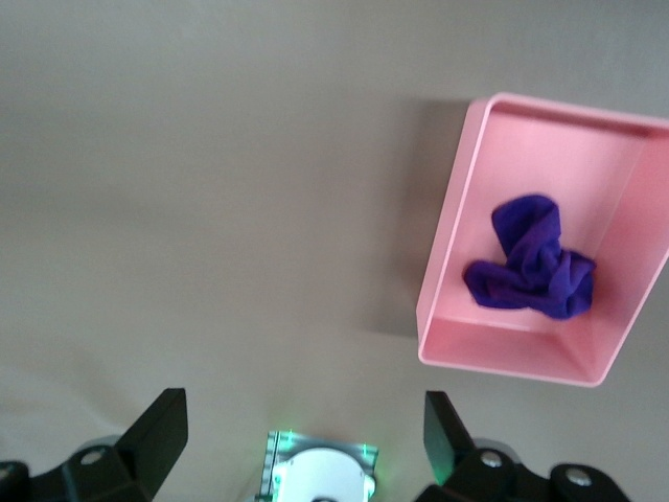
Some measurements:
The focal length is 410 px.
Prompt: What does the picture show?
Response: A crumpled purple cloth lies in a pink rectangular bin on a plain grey surface, with black gripper parts at the bottom edge.

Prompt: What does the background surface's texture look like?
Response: Smooth and plain grey

Prompt: Give the lateral move that would center the gripper on the purple cloth at pixel column 533, row 261. I need it in cm.
Response: 25.2 cm right

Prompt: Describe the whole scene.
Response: A pink rectangular bin sits at the right on a smooth grey surface, with a crumpled purple cloth inside it. Two black gripper fingers reach in from the bottom edge, with a white rounded part and a greenish glow between them. The rest of the surface is empty apart from soft shadows.

